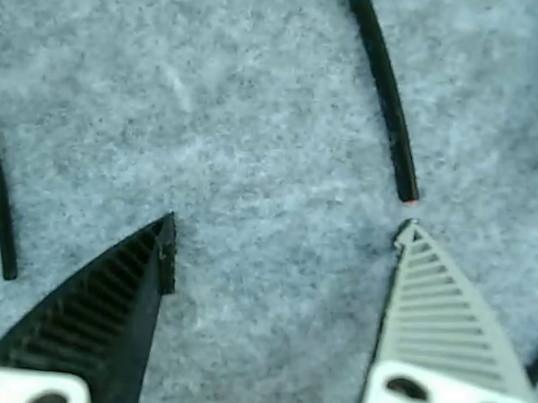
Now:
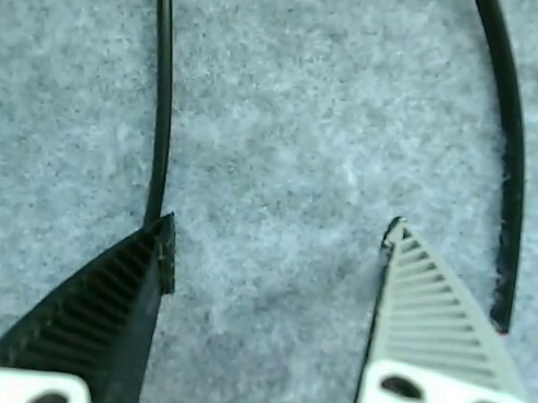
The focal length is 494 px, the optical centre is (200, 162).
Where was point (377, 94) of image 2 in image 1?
out of view
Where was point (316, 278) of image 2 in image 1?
[192, 200]
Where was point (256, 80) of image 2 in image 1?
[54, 14]
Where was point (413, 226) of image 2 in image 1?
[277, 115]
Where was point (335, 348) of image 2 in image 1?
[239, 265]
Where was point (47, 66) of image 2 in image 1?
out of view
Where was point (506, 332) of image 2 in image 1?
[420, 198]
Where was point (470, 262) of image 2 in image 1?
[355, 135]
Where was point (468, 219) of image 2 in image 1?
[336, 90]
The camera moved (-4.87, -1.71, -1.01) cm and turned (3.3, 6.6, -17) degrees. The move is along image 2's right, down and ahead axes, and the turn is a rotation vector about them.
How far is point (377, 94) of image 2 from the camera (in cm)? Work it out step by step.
Match in image 1: out of view, so can't triangulate
Depth ≈ 12.2 cm
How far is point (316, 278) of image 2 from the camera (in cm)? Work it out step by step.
Match in image 1: (192, 200)
Lens distortion: small
Without the rotation = (192, 200) rotated by (-3.3, -6.6, 17) degrees = (120, 216)
Shift in x = 120 − 316 = -196 px
Pixels from centre = 120 − 200 = -80 px
Depth = (focal length × move right − pixels from centre × move ahead) / shift = (494 × (-4.87) − (-80) × (-1.01)) / (-196) = (-2405.78 − 80.8) / (-196) = -2486.58 / (-196) = 12.7 cm
